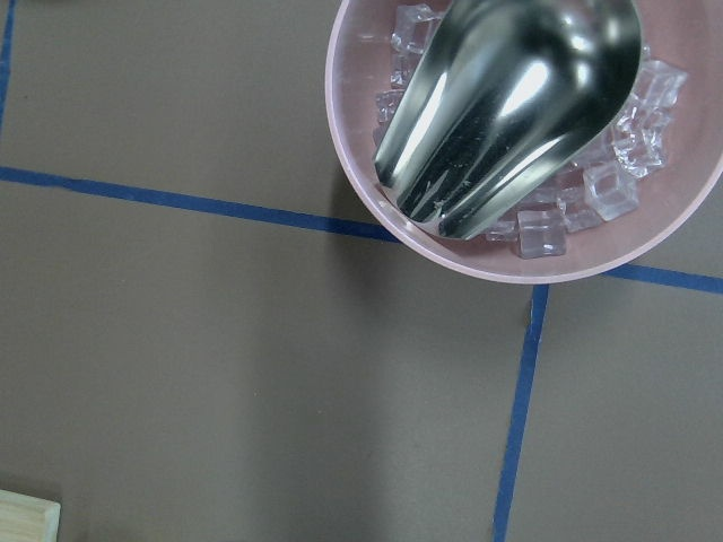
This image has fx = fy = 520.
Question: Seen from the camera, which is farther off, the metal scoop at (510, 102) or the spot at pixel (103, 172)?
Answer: spot at pixel (103, 172)

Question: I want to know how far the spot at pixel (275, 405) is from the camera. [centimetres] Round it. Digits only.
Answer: 36

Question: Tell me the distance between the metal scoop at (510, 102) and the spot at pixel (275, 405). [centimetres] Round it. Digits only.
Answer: 25

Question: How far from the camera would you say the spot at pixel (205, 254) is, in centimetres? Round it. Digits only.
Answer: 37

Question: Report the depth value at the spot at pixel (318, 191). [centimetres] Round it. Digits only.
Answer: 36

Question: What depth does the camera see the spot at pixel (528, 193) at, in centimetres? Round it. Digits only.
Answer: 27

